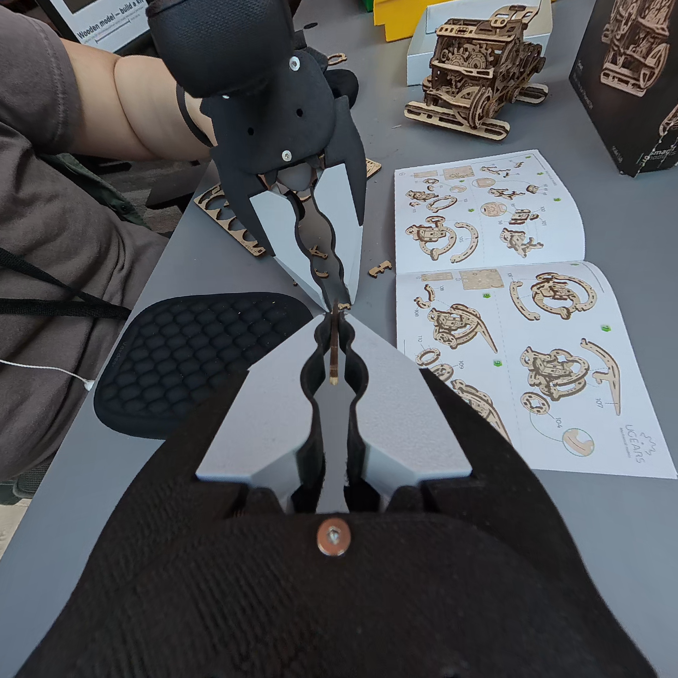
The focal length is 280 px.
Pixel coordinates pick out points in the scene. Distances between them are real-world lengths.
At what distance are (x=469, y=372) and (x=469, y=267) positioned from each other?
3.77 inches

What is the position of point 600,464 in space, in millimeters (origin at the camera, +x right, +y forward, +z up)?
(143, 155, -68)

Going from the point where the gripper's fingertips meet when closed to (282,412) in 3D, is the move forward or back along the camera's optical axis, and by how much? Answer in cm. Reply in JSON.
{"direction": "back", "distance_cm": 7.3}

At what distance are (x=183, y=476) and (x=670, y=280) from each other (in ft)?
0.998

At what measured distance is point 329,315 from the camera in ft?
0.441

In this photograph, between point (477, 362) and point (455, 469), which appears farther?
point (477, 362)

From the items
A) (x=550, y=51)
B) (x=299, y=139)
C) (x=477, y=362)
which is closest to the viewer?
(x=299, y=139)

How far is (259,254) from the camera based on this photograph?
0.290 metres

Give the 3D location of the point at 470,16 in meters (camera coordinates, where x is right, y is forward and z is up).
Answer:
(0.212, 0.456, 0.517)

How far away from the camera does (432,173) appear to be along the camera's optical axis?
30.1 cm

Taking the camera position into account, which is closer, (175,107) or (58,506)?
(58,506)

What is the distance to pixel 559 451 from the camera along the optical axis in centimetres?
16.1

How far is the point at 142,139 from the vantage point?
35.2cm

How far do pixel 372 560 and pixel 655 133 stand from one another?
351mm

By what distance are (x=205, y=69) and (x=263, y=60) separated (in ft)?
0.062

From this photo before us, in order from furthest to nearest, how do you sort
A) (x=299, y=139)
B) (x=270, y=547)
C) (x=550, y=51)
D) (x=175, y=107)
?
1. (x=550, y=51)
2. (x=175, y=107)
3. (x=299, y=139)
4. (x=270, y=547)

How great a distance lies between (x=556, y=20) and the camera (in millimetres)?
415

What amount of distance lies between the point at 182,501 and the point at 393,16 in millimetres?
717

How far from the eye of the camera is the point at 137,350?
24.5cm

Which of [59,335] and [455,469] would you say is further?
[59,335]

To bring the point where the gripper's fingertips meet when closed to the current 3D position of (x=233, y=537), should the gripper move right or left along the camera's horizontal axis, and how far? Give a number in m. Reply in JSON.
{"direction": "left", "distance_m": 0.017}

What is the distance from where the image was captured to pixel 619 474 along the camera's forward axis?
152mm

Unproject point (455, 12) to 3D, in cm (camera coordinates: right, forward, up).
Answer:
(18.6, 45.7, 52.4)

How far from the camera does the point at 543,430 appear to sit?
16.7 cm

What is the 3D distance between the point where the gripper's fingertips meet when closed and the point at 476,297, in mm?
119

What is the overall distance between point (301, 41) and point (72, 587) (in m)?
0.349

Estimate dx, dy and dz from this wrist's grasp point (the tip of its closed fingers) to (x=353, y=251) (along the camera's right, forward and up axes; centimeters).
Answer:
(1.2, 5.7, 5.1)
